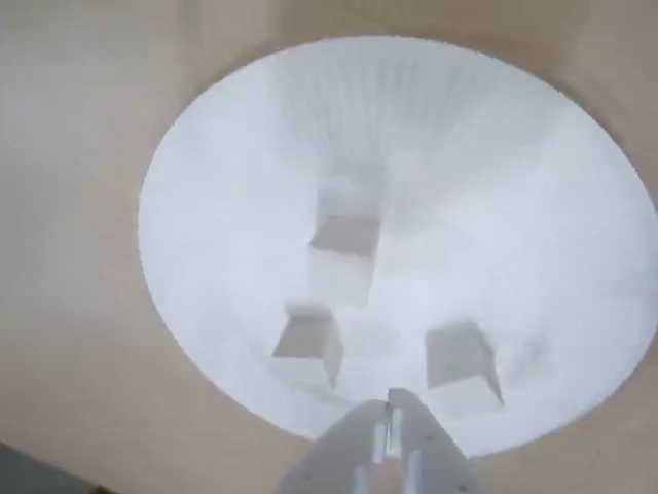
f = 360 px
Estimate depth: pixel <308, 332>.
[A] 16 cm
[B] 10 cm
A
